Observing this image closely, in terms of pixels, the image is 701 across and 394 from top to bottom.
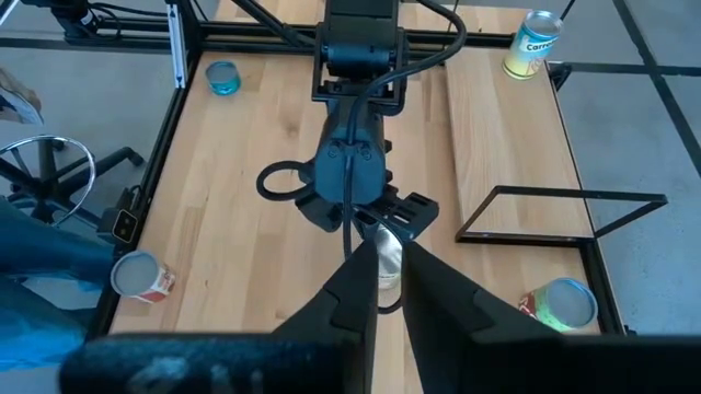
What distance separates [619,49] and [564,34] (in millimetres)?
314

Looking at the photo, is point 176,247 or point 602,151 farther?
point 602,151

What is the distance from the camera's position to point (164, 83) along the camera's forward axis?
1.829 m

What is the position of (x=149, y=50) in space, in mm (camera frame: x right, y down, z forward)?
(-436, -311, 767)

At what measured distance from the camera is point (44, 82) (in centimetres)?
181.9

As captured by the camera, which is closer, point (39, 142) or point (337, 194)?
point (337, 194)

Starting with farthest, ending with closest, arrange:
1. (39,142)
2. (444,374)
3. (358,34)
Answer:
1. (39,142)
2. (358,34)
3. (444,374)

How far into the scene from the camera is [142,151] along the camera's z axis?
1637 millimetres

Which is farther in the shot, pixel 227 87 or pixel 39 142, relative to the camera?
pixel 39 142

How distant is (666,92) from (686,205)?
69.8 centimetres

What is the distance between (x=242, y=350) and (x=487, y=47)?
0.886 metres

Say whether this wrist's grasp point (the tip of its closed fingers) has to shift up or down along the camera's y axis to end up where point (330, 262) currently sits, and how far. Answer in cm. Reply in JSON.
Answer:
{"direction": "down", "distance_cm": 8.9}

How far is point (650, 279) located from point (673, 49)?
1.493 meters

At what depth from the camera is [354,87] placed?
0.314 meters

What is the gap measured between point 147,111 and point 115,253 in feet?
4.744

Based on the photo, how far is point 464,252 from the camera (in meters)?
0.571

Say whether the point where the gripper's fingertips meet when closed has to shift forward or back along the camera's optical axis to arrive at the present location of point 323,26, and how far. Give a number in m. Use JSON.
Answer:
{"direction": "forward", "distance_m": 0.194}

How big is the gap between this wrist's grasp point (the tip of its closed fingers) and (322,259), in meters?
0.463

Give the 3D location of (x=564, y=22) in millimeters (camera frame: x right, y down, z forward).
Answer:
(1313, -1046, 2144)

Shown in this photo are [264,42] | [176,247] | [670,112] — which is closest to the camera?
[176,247]

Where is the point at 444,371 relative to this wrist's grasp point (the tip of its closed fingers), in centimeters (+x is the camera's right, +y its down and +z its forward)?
(0.8, 1.7, -3.9)

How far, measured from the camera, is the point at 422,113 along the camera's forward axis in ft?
2.298

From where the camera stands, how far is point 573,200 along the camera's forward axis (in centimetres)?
56.6

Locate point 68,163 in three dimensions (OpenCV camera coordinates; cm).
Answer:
(-120.7, -12.9, 150.8)

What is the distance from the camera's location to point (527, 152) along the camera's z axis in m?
0.608

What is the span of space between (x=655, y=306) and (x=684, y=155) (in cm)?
82.8

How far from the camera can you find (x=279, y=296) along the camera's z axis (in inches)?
21.01
